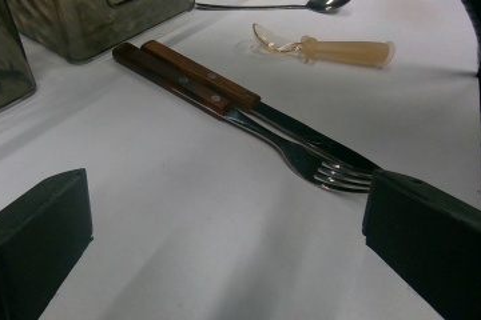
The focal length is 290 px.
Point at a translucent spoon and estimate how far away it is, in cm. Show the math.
Position in the image: (364, 54)
Edge pixels: (259, 40), (390, 57)
Size in the image = √((390 - 259)² + (57 - 40)²) = 132 px
Real size ≈ 11.7 cm
Depth = focal length × real size / size in the image = 290 × 11.7 / 132 = 25.7 cm
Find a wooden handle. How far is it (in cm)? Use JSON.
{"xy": [246, 99], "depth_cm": 19.3}
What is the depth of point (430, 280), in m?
0.067
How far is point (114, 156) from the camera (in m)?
0.162
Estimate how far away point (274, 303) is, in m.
0.123
